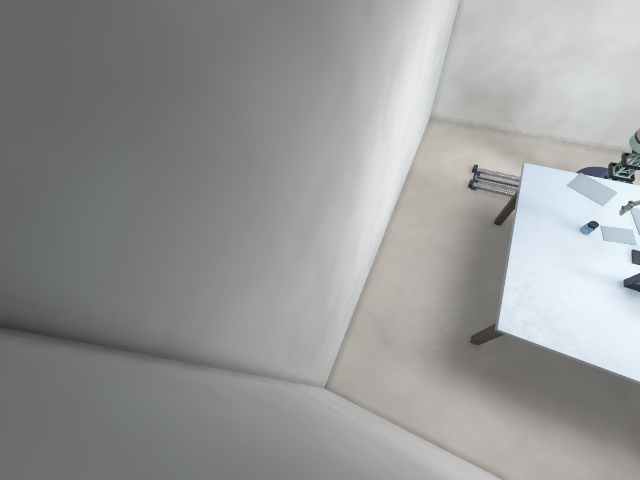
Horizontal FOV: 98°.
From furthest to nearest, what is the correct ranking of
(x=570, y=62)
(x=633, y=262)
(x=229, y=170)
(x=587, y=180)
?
(x=570, y=62) > (x=587, y=180) > (x=633, y=262) > (x=229, y=170)

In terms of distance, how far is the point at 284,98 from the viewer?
480mm

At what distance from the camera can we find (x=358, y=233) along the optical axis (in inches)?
60.16

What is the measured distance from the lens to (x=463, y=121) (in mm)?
3470

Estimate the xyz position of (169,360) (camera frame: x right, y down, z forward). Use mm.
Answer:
(-221, 177, 408)

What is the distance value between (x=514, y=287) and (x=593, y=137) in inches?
100.81

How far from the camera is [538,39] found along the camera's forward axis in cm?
253.9

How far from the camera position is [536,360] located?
2175 millimetres

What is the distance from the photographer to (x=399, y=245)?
279.2 centimetres

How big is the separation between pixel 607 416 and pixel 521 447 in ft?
2.15

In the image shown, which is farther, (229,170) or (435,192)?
(435,192)

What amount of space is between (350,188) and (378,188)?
0.65 metres

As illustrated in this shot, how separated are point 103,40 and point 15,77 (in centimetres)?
7.0

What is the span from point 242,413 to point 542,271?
211.6 centimetres

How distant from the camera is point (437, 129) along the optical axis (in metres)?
3.50

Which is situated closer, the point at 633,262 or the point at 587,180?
the point at 633,262

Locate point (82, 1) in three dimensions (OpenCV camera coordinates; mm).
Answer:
(-175, -175, 205)

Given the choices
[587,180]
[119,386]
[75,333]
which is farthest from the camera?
[587,180]

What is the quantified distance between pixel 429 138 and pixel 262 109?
3.50m

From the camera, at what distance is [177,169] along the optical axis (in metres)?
0.33

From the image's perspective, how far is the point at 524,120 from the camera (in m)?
3.17

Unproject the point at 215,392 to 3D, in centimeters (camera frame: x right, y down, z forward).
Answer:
(-13.3, 19.4, 35.5)

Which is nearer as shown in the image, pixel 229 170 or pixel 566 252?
pixel 229 170
